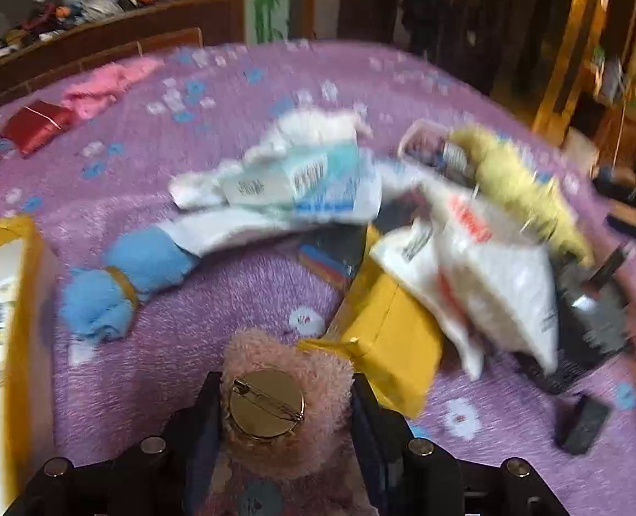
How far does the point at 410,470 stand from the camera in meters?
0.067

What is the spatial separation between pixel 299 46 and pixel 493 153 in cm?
46.7

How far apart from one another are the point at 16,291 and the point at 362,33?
4.920 metres

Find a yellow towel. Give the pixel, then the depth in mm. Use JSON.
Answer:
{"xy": [518, 188], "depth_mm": 210}

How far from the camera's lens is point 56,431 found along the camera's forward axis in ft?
0.346

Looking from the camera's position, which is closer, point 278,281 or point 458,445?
point 458,445

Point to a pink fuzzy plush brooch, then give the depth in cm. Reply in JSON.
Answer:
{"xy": [319, 381], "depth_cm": 10.4}

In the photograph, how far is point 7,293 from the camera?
130 millimetres

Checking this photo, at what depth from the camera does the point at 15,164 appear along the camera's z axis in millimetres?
258

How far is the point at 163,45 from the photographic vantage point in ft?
2.777

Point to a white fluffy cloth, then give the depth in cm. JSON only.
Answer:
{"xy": [307, 129], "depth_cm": 24.9}

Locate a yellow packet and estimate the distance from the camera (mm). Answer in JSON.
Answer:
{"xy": [392, 335], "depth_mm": 133}

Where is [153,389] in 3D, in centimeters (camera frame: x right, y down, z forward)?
(-7.5, 5.9, 13.3)

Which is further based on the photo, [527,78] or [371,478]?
[527,78]

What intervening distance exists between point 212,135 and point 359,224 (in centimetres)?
18.5

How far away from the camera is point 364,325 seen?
129mm

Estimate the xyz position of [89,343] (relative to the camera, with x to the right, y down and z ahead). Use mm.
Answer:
(-116, 41, 140)

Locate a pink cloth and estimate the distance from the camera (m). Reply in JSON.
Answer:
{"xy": [107, 83], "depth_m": 0.342}

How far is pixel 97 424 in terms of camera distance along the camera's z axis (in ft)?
0.374

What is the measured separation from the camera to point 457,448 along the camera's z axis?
0.132 meters

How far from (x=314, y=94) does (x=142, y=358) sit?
1.142 feet

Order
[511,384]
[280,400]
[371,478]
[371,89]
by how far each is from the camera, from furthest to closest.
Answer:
1. [371,89]
2. [511,384]
3. [280,400]
4. [371,478]

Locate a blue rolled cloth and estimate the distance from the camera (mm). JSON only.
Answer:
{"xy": [115, 290], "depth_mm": 138}
